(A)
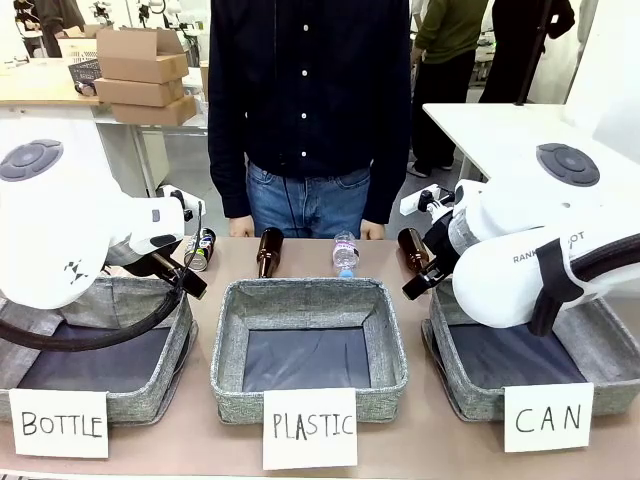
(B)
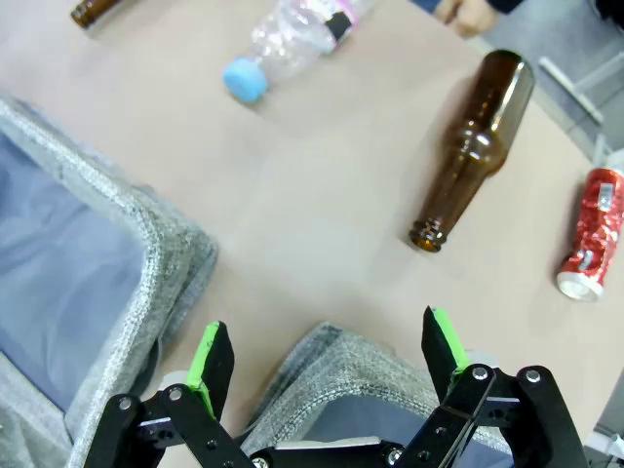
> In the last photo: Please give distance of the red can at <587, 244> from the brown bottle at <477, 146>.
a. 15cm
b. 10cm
a
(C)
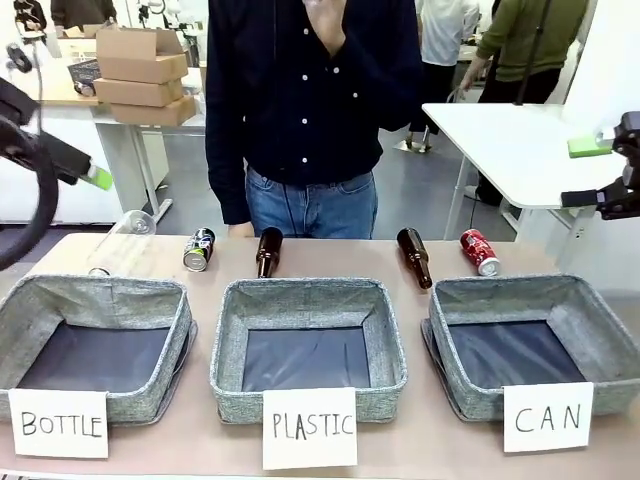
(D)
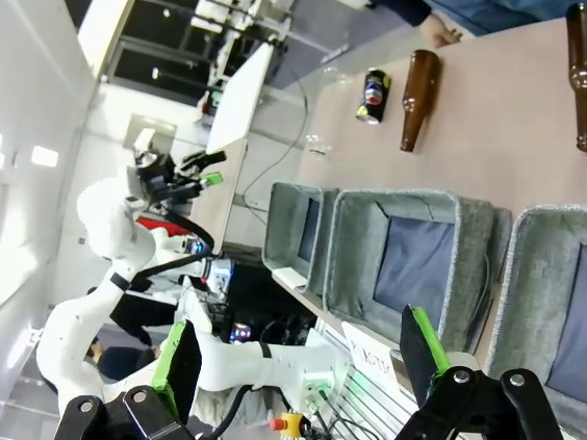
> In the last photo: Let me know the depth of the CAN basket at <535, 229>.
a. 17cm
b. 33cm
b
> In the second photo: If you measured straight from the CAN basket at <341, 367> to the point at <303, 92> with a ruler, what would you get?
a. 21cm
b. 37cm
a
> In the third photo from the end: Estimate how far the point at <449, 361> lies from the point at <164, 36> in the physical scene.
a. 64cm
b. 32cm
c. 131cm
b
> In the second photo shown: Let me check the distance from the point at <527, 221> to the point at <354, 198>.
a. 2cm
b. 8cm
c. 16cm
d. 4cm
c
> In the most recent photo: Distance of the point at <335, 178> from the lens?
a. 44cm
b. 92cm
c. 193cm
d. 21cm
b
